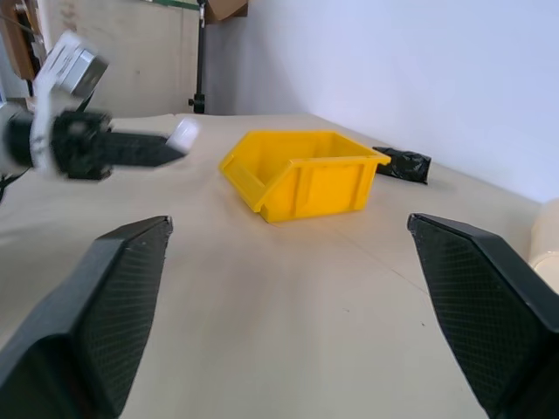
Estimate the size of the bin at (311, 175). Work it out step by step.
Actual size ≈ 19.2 cm
Endpoints: (225, 177), (374, 175)
Size in the image = √((374 - 225)² + (177 - 175)²) = 149 px
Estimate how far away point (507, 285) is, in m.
0.063
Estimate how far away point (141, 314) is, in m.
0.078
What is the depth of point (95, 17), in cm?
93.1
